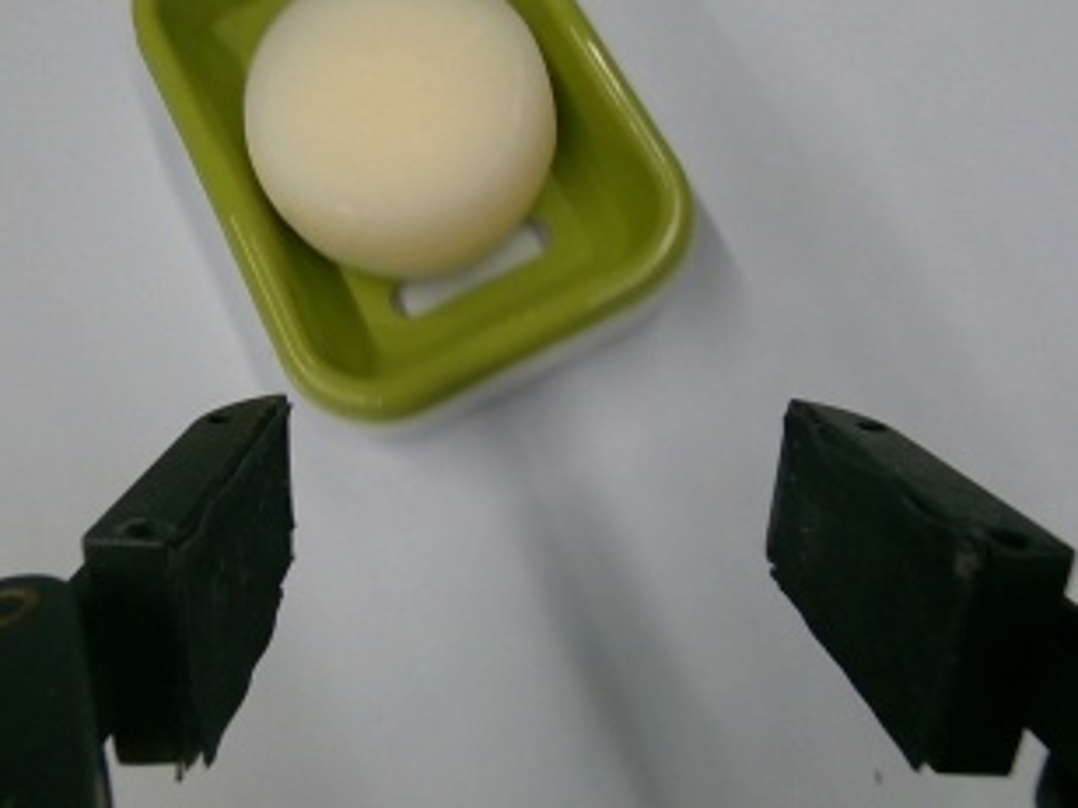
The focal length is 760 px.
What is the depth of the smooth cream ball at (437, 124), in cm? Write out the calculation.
True size ≈ 6.5 cm
Edges: (246, 124), (554, 124)
Size in the image = 554 - 246 = 308 px
Depth = focal length × true size / size in the image = 760 × 6.5 / 308 = 16.0 cm
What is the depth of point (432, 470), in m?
0.187
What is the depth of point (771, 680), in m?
0.170
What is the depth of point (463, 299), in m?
0.183
